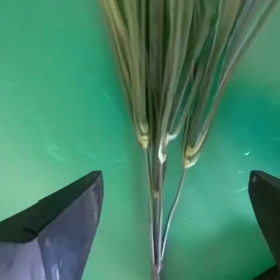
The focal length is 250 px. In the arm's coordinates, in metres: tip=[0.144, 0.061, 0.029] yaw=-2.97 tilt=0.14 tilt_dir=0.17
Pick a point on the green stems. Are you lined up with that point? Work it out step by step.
Green stems: pixel (164, 102)
Where the gripper would land: (183, 157)
Offset right in the picture ≈ -0.010 m
Offset up in the picture ≈ 0.029 m
Picture right, in the arm's axes = (cos(yaw), sin(yaw)) = (cos(-2.97), sin(-2.97)) = (-0.985, -0.171)
Picture up, in the arm's axes = (-sin(yaw), cos(yaw)) = (0.171, -0.985)
Move = offset right × picture right + offset up × picture up = -0.010 × (-0.985, -0.171) + 0.029 × (0.171, -0.985) = (0.015, -0.027) m
Goal = tip + move = (0.144, 0.061) + (0.015, -0.027) = (0.159, 0.034) m
Length of the move = √(0.015² + (-0.027)²) = 0.031 m
Lined up (within 0.02 m)? 0.031 ≥ 0.02, so no
